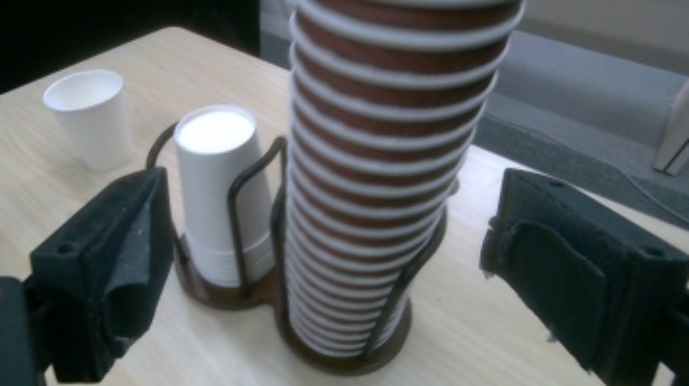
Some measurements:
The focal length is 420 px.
Q1. The white cup located at <101, 110>, length end to end? I need it in centimeters. Round it. Use a full sentence.
A1. Tip to tip, the white cup located at <101, 110> measures about 11cm.

